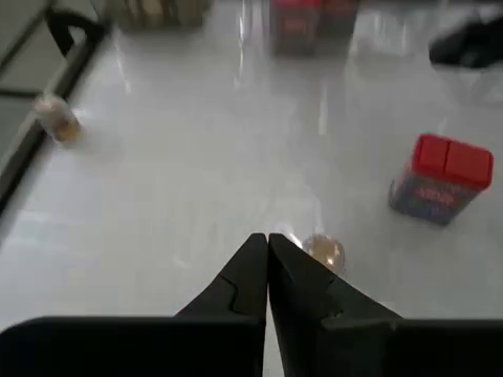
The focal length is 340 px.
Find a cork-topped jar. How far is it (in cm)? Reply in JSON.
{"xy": [322, 249], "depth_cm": 28.7}
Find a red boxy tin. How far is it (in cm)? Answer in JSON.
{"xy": [440, 178], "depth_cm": 30.2}
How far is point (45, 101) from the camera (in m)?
0.412
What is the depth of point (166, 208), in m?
0.387
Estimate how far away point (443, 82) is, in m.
0.463
